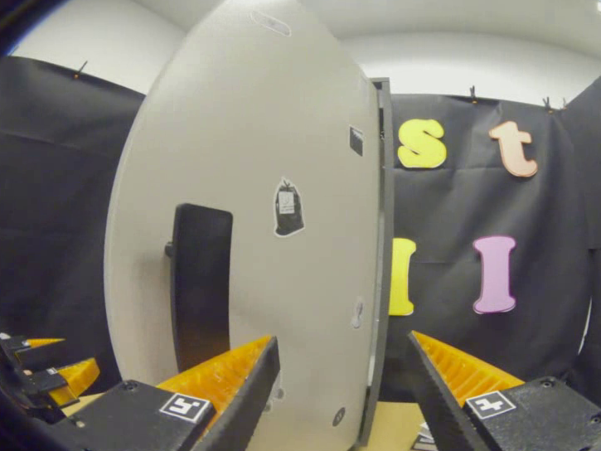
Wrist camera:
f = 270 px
Prompt: Where along the depth axis is the surface at 186,403, counting from the camera (mm)? Reply in plain English.
Response: It's about 62 mm away.

Prompt: From the camera, how far is the surface at 220,408 (mm)? Reply in plain English.
Response: It's about 70 mm away.

Prompt: Depth estimate for the surface at 449,401, please. Answer in mm. Reply in plain English.
Response: Around 63 mm.

Prompt: Give the 3D distance separating the surface at 442,410 and the surface at 225,416. Answer in mm. Reply in plain English.
Response: Around 79 mm, point to point.

Prompt: How far into the scene is the surface at 450,377, counting from the camera (mm)? Reply in plain English.
Response: Looks like 79 mm.

